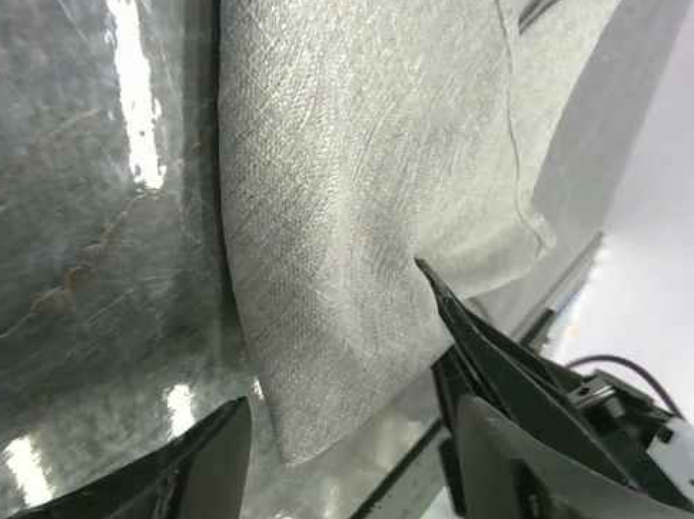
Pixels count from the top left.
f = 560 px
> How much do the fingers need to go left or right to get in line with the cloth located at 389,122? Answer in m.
For the cloth located at 389,122: 0.012 m to the right.
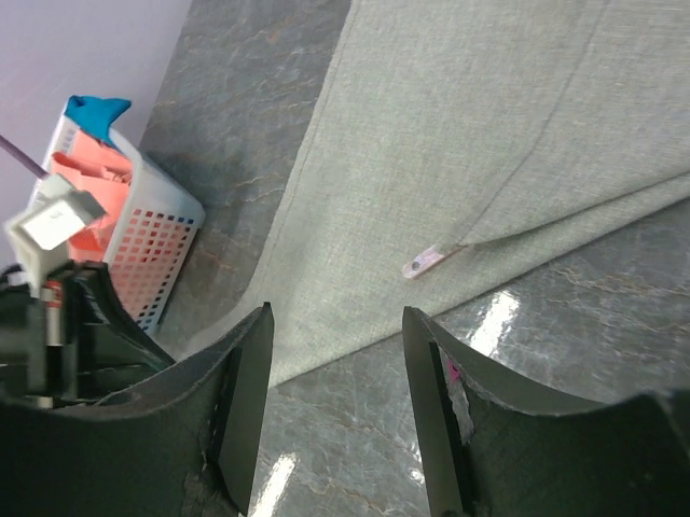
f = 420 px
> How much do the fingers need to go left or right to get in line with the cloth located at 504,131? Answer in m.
For the cloth located at 504,131: 0.111 m to the right.
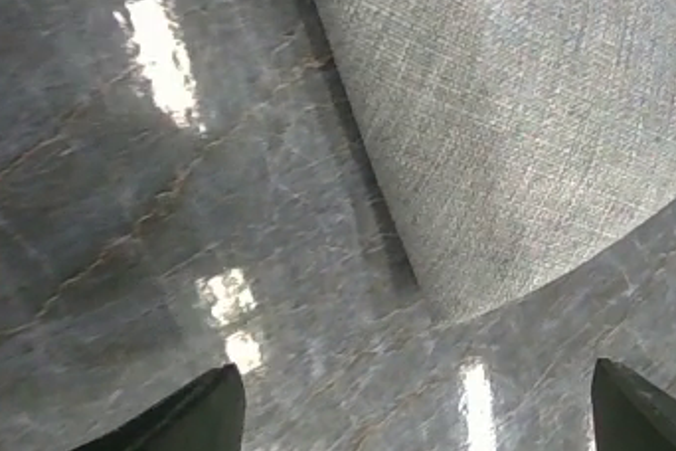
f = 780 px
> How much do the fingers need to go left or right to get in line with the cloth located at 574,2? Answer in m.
For the cloth located at 574,2: 0.034 m to the right.
